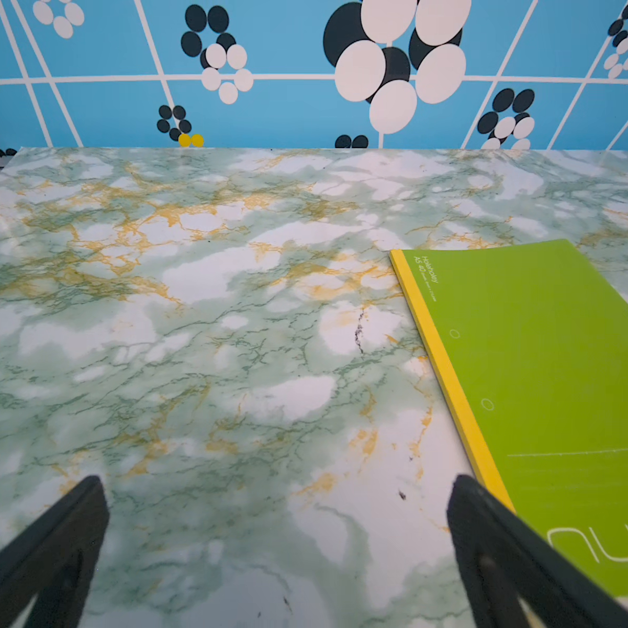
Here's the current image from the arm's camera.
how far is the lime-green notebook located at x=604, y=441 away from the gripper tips roughly 210 millimeters
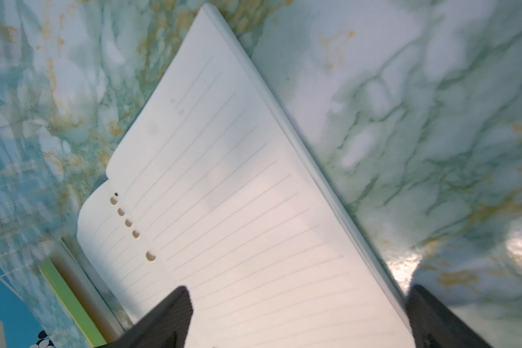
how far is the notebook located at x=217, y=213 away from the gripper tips roughly 62 millimeters
